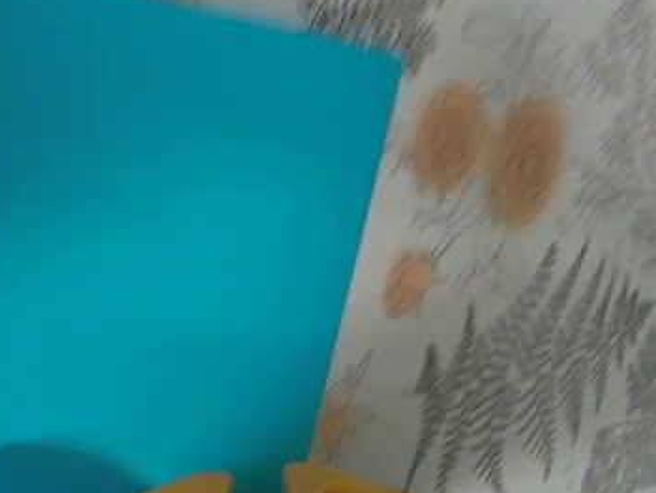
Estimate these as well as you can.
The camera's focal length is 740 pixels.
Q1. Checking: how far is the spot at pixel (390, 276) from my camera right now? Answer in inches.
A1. Depth: 7.7 in.

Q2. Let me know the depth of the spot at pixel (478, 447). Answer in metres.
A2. It's roughly 0.255 m from the lens.

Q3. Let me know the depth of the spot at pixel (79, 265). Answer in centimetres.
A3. About 12.9 cm from the camera.

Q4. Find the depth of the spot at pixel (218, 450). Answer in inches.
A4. It's roughly 6.5 in from the lens.

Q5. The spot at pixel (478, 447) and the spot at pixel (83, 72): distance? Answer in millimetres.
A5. About 190 mm apart.

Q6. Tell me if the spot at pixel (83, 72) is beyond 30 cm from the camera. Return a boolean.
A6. False

